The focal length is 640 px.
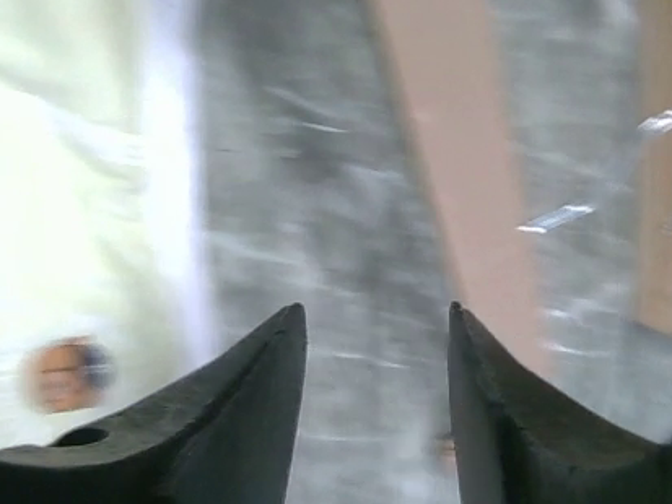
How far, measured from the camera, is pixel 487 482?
0.078m

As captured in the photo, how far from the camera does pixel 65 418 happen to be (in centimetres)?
20.3

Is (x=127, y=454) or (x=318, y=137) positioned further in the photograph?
(x=318, y=137)

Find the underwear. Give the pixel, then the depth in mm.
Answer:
(12,150), 180 mm

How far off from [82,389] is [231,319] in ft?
0.168

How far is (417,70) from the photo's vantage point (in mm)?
160

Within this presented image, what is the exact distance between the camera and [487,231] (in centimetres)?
19.3

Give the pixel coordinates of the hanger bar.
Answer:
[458, 119]

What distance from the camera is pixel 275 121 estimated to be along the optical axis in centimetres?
21.9

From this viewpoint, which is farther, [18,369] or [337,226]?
[337,226]

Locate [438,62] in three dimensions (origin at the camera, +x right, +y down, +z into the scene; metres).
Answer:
(0.026, -0.048, 0.159)

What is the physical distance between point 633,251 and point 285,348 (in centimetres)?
25.2

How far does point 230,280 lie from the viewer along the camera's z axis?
22.4 cm

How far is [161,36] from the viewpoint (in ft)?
0.613

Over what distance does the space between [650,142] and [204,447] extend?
28.3cm

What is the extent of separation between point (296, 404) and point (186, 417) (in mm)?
54

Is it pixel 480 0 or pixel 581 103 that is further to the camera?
pixel 581 103

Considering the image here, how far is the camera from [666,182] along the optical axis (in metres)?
0.288

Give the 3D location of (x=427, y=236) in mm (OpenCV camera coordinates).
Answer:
(37, -6, 257)
